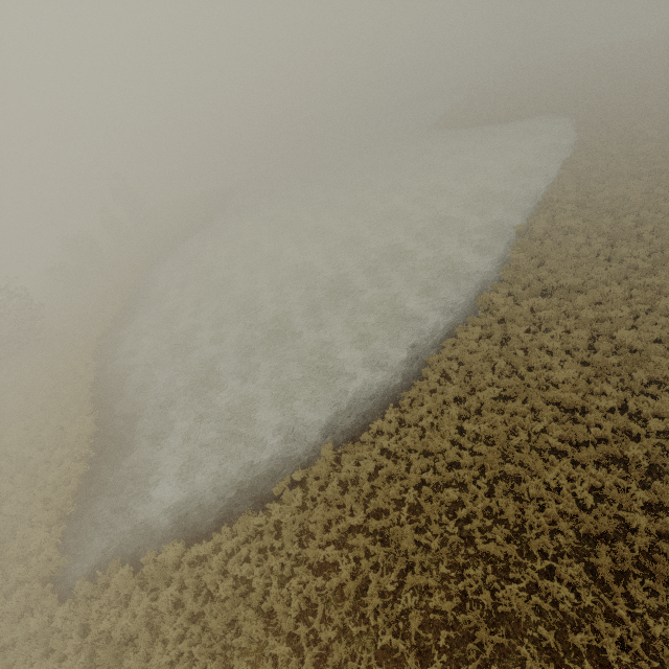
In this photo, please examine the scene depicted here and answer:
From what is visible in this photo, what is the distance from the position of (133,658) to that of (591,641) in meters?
12.1

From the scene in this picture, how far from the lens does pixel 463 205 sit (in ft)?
89.2

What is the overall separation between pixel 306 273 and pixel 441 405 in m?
16.4

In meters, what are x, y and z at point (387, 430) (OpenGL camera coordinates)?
(2.03, -3.68, -12.88)

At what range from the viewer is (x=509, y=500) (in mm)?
10039

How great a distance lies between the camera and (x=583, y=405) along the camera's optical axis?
11461mm

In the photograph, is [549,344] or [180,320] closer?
[549,344]

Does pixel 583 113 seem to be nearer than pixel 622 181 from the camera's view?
No

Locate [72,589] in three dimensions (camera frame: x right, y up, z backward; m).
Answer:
(-9.30, -9.04, -11.88)

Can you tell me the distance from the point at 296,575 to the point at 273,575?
725 millimetres

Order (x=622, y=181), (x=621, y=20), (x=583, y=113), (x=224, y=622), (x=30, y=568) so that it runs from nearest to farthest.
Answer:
(x=224, y=622) → (x=30, y=568) → (x=622, y=181) → (x=583, y=113) → (x=621, y=20)

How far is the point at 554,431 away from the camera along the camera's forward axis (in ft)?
35.7

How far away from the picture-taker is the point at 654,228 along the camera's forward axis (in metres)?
17.5

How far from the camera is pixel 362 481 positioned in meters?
11.5

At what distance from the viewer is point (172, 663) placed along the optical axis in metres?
9.38

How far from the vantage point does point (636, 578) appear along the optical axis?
26.3 ft

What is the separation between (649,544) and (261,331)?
61.9 ft

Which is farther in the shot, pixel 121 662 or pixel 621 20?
pixel 621 20

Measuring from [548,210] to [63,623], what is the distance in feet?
100

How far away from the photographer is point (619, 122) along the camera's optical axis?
1129 inches

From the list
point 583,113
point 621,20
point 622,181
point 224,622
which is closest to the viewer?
point 224,622
